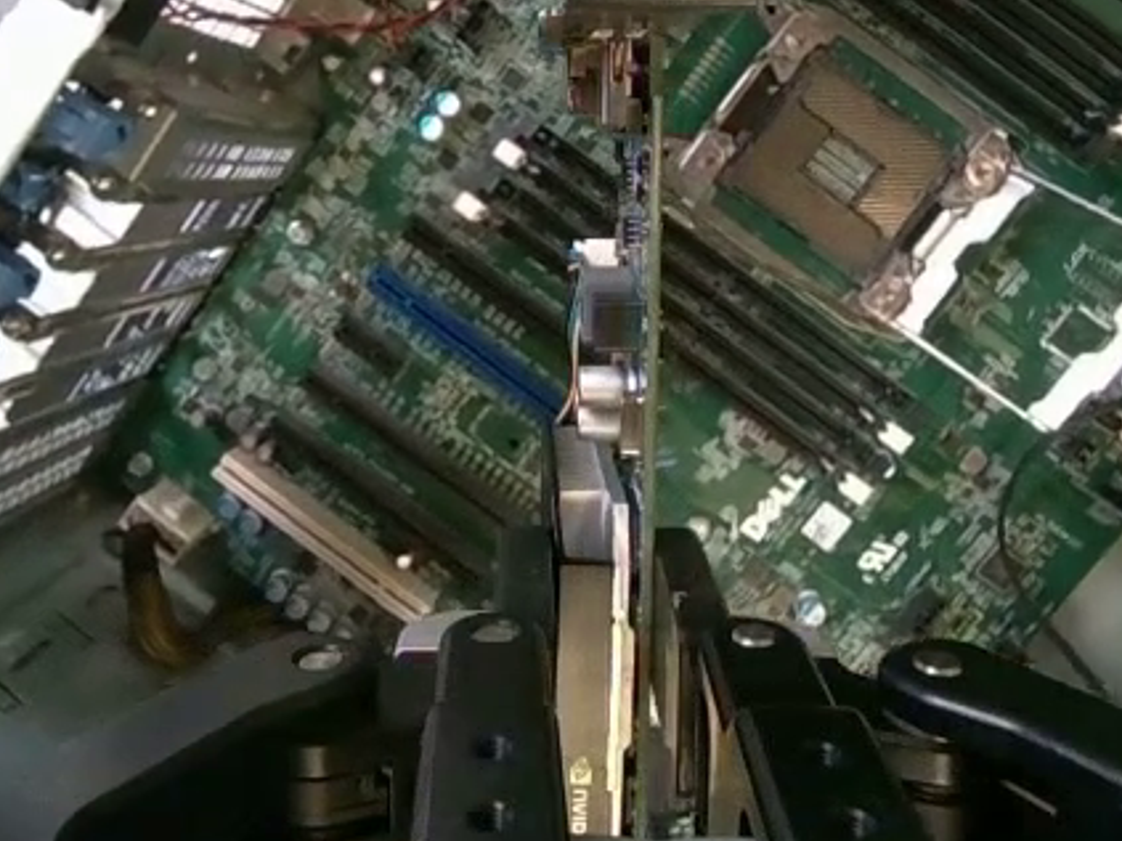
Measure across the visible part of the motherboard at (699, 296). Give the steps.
Actual size ≈ 29.7 cm
Edges: (318, 27), (1085, 568)
Size in the image = √((1085 - 318)² + (568 - 27)²) = 939 px
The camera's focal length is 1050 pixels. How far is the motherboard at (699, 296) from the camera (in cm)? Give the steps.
Distance = focal length · actual size / size in the image = 1050 · 29.7 / 939 = 33.2 cm
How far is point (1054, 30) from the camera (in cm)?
31.6
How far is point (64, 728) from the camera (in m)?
0.269
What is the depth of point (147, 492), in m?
0.365
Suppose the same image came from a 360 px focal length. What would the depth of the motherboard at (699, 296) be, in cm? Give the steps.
Distance = focal length · actual size / size in the image = 360 · 29.7 / 939 = 11.4 cm
